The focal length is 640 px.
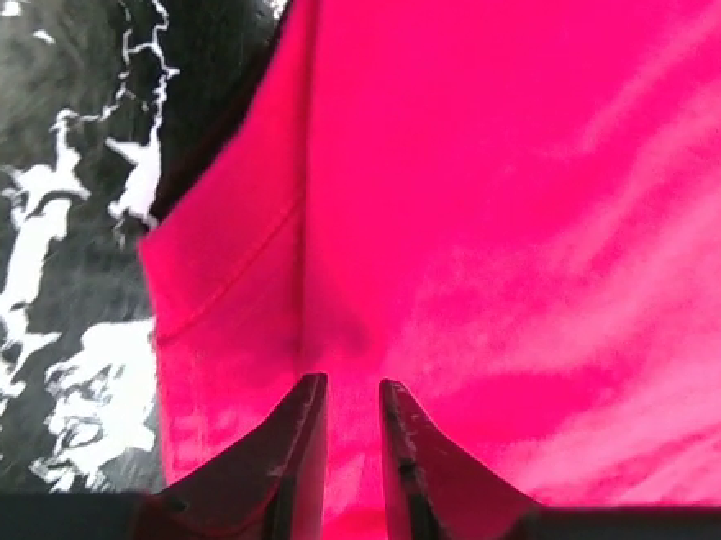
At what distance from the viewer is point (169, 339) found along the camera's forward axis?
0.462 feet

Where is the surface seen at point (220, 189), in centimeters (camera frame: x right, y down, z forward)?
(-2.7, -1.6, 12.5)

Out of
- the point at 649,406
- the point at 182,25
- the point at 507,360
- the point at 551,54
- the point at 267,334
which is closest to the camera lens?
the point at 182,25

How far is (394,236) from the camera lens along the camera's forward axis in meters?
0.141

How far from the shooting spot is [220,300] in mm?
139

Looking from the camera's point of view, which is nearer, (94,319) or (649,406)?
(94,319)

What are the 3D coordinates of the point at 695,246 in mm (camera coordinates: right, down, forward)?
(90, -6, 172)

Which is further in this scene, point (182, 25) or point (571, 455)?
point (571, 455)

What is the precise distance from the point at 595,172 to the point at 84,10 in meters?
0.108

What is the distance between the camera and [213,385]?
152 millimetres

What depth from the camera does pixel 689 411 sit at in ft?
0.714

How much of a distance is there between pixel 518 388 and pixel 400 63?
0.104m

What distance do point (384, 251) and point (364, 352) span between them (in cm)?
2.9

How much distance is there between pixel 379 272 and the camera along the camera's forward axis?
0.145 metres

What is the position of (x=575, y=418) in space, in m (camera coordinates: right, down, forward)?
(0.067, 0.046, 0.196)

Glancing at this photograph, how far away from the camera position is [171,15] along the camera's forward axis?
0.105 m

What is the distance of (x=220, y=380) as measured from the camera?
151mm

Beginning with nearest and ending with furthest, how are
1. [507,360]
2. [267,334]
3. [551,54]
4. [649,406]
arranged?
[551,54] → [267,334] → [507,360] → [649,406]

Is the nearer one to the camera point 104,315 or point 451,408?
point 104,315

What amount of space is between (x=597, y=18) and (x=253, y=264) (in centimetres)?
8.5

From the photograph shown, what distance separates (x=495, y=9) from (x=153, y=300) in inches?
3.49

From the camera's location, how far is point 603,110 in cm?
13.8

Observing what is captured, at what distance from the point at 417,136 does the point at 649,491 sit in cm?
19.7
